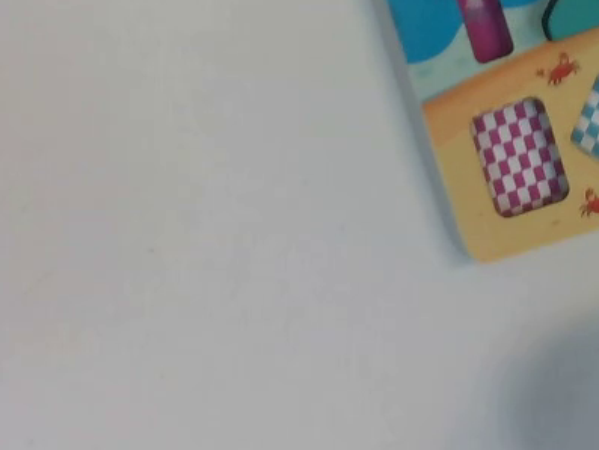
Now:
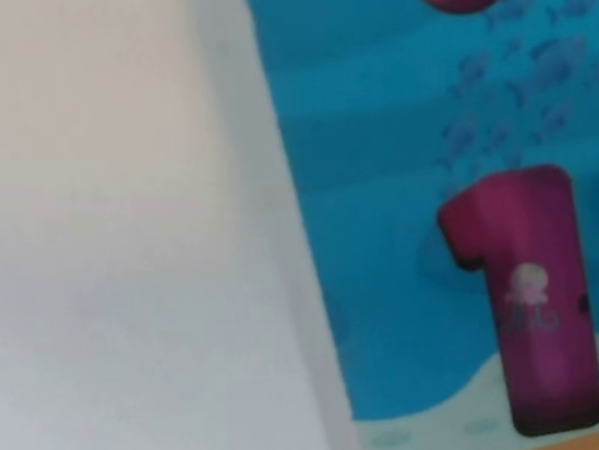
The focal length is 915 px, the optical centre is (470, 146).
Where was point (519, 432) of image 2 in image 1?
[478, 61]
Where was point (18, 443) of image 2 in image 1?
[273, 92]
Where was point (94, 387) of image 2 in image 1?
[303, 62]
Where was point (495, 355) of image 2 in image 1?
[463, 25]
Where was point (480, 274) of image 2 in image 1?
out of view
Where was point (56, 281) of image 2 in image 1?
[287, 14]
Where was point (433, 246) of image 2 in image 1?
out of view
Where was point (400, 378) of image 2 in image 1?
[426, 39]
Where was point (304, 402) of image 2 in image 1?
[389, 63]
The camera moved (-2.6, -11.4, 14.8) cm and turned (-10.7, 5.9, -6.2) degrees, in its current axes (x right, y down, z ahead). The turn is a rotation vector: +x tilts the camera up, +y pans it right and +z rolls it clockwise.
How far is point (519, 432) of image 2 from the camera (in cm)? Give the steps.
Same point in image 1: (478, 61)
Lens distortion: small
With the camera's turn undone = (478, 61) rotated by (10.7, -5.9, 6.2) degrees = (401, -121)
Disparity in y = -121 - 432 = -553 px
Pixels from centre = -121 - 146 = -267 px
Depth = (focal length * move down - pixels from centre * move ahead) / disparity = (915 * (-11.4) - (-267) * 14.8) / (-553) = (-10431 - (-3951.6)) / (-553) = -6479.4 / (-553) = 11.7 cm
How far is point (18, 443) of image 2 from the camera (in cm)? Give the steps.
Same point in image 1: (273, 92)
Lens distortion: small
With the camera's turn undone = (273, 92) rotated by (10.7, -5.9, 6.2) degrees = (181, -115)
Disparity in y = -115 - 443 = -558 px
Pixels from centre = -115 - 146 = -261 px
Depth = (focal length * move down - pixels from centre * move ahead) / disparity = (915 * (-11.4) - (-261) * 14.8) / (-558) = (-10431 - (-3862.8)) / (-558) = -6568.2 / (-558) = 11.8 cm
